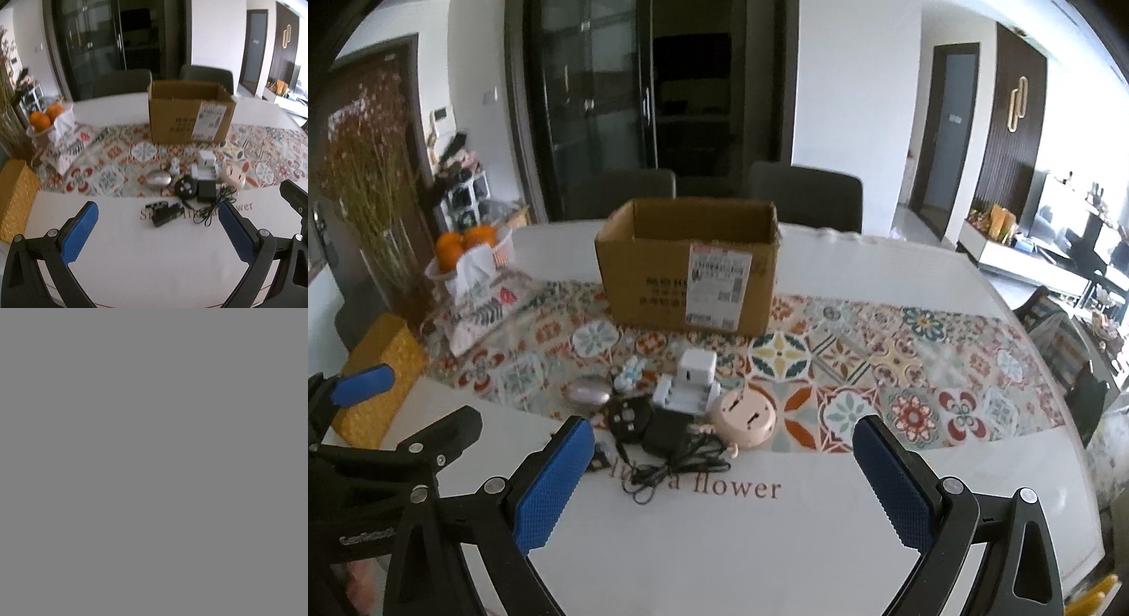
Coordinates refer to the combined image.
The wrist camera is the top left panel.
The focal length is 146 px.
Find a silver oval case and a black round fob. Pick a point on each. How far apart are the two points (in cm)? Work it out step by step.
Silver oval case: at (159, 180), depth ≈ 33.4 cm
Black round fob: at (185, 187), depth ≈ 32.0 cm
Gap in the image plane ≈ 6.0 cm
Depth gap = 33.4 − 32.0 = 1.4 cm
Straight-line distance = √(gap in the image plane² + depth gap²) = √(6.0² + 1.4²) = 6.2 cm
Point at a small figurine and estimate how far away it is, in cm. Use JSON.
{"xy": [175, 166], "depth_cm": 36.2}
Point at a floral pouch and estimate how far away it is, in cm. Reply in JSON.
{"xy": [70, 147], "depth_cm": 39.3}
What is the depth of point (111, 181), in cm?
37.1
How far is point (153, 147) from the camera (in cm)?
44.6
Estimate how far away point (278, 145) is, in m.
0.432
